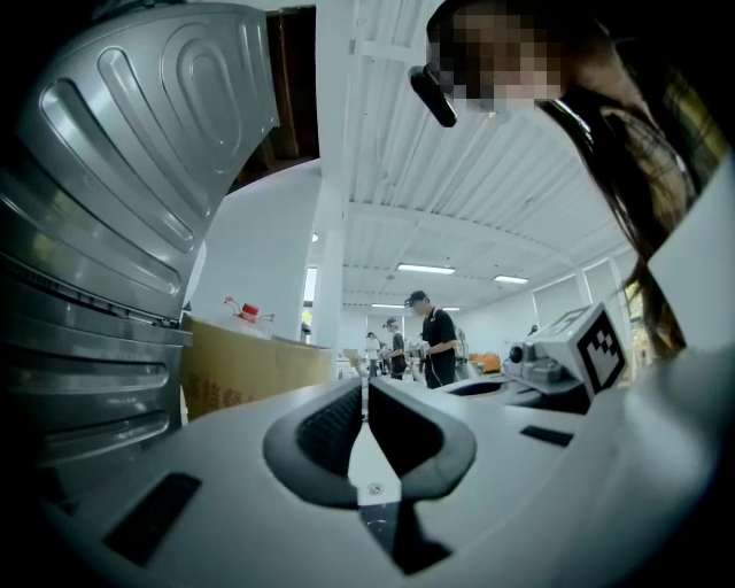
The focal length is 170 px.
Could you estimate how far the spot at pixel (x=507, y=329) is from the camera (meters)?
Answer: 3.886m, roughly.
Does the spot at pixel (x=404, y=218) lie farther from the camera than the spot at pixel (x=224, y=246)?
Answer: yes
What is the depth value of the spot at pixel (x=496, y=387) (meters)?
Answer: Looks like 0.121m.
At what distance from the camera does the spot at pixel (x=498, y=180) appear (meters)?
Answer: Its depth is about 1.515m.
Tell me the distance from the camera to the spot at pixel (x=370, y=445). (in meters)
Answer: The spot at pixel (x=370, y=445) sits about 0.534m away.
How far does the camera sit from the spot at pixel (x=209, y=300) (meters)?
Answer: I'd say 0.921m.
Work out how far the spot at pixel (x=507, y=329) is from the spot at pixel (x=498, y=180). (in meters)
Answer: I'd say 3.951m.
